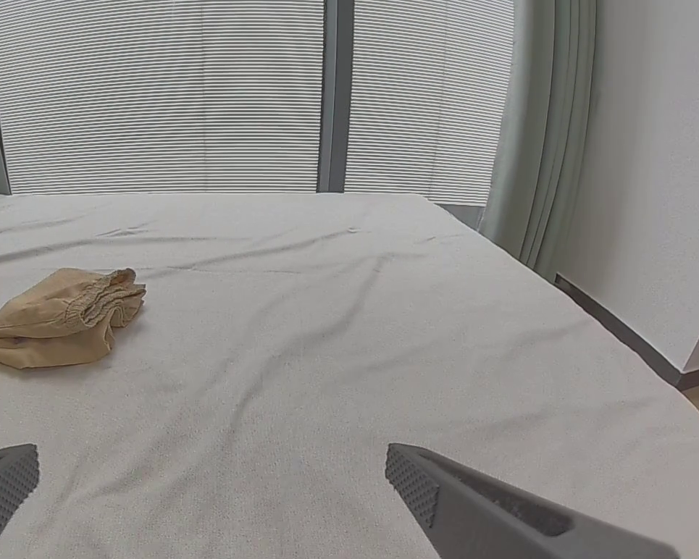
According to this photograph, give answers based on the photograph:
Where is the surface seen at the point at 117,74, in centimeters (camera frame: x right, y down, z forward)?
(-81.5, -78.6, 110.2)

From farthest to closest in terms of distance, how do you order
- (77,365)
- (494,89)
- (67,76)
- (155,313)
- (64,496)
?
(494,89), (67,76), (155,313), (77,365), (64,496)

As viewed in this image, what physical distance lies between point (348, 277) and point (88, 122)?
3.918 ft

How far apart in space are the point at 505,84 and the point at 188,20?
50.10 inches

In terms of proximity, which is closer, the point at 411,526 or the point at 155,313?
the point at 411,526

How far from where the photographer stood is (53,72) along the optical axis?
100.2 centimetres

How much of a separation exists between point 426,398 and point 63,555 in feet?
1.449

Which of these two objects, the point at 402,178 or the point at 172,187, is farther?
the point at 402,178

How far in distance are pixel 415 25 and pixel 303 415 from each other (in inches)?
55.66

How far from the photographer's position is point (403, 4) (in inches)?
48.78

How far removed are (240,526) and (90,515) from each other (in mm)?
142

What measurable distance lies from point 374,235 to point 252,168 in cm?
67.5

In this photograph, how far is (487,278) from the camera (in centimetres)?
88.3

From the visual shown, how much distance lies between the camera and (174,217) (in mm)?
982

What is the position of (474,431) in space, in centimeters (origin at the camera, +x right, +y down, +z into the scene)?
(16.0, 18.0, 45.8)

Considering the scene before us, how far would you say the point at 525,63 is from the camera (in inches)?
52.46

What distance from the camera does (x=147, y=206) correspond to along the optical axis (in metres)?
1.051

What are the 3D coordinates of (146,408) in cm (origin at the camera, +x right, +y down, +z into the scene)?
(-23.0, 15.9, 38.7)

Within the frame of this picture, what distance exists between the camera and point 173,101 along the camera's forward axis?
1.220m

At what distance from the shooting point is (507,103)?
1.435 metres

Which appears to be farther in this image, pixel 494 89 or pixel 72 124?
pixel 494 89

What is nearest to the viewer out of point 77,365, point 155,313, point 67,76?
point 77,365

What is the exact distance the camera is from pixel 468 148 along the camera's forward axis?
1.538 m
